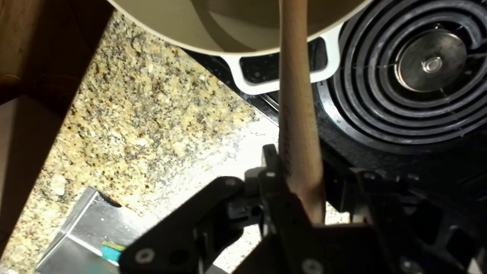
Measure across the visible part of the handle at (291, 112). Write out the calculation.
Real span ≈ 1.9 cm
Edge pixels: (279, 114), (314, 110)
Span in pixels = √((314 - 279)² + (114 - 110)²) = 35 px
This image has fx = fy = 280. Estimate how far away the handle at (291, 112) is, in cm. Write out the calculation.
Distance from the camera = focal length × real span / span in pixels = 280 × 1.9 / 35 = 15.2 cm
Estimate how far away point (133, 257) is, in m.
0.08
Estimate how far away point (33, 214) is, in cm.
66.1
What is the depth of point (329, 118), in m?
0.34
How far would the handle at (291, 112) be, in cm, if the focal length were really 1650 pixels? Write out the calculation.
Distance from the camera = focal length × real span / span in pixels = 1650 × 1.9 / 35 = 89.6 cm
